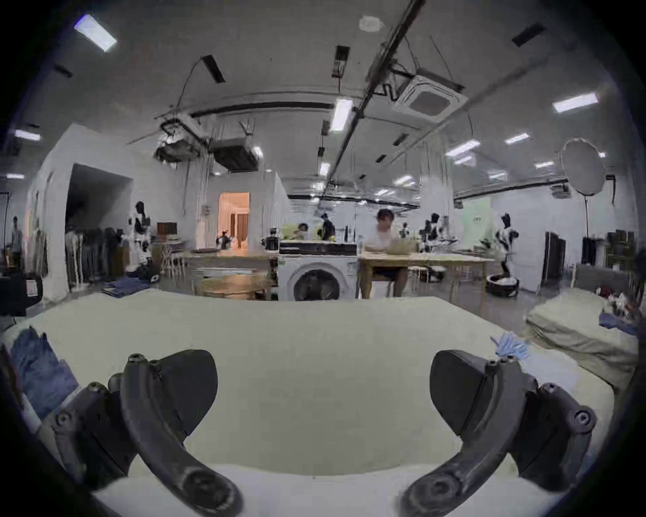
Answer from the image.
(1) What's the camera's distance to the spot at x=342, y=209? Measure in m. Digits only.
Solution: 7.929
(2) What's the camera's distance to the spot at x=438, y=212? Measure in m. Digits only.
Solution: 5.733
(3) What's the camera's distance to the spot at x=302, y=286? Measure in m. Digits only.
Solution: 1.415
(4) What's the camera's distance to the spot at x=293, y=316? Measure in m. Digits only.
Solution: 0.737
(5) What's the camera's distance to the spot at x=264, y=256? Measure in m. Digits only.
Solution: 1.365
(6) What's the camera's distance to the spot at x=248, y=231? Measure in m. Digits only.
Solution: 6.000
